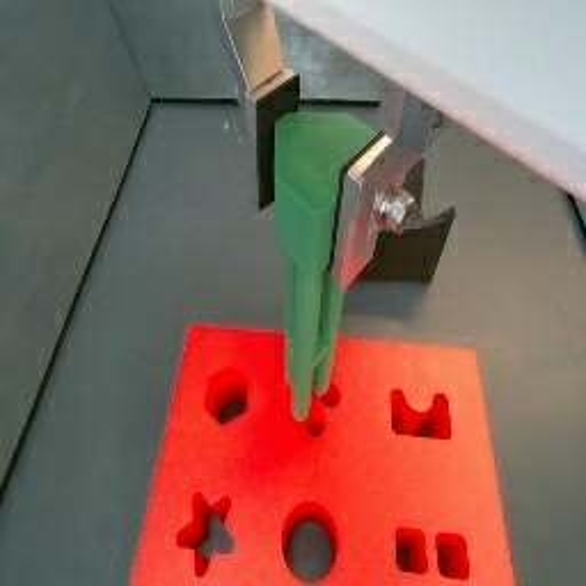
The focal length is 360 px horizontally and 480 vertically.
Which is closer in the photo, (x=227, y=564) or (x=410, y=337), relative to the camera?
(x=227, y=564)

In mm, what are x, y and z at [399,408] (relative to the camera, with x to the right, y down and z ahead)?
(86, 65, 272)

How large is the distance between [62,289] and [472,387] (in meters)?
0.384

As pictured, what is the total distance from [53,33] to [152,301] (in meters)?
0.266

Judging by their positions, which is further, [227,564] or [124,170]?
[124,170]

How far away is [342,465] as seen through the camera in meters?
0.243

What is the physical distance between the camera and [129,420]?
315 mm

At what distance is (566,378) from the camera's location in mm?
315

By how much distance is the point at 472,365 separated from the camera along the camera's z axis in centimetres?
27.3

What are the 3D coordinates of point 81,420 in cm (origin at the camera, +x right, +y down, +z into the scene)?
(-18.3, 8.3, 31.7)

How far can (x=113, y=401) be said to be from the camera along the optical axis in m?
0.323

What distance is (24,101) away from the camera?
37.1 cm

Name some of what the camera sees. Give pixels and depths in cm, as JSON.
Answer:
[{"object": "star", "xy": [207, 532], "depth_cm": 26.0}]

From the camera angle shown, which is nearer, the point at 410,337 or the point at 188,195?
the point at 410,337

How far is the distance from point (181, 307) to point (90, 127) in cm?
21.8

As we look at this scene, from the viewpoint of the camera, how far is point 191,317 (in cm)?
36.1

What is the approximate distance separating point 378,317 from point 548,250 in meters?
0.198

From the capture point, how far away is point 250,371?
27.6cm
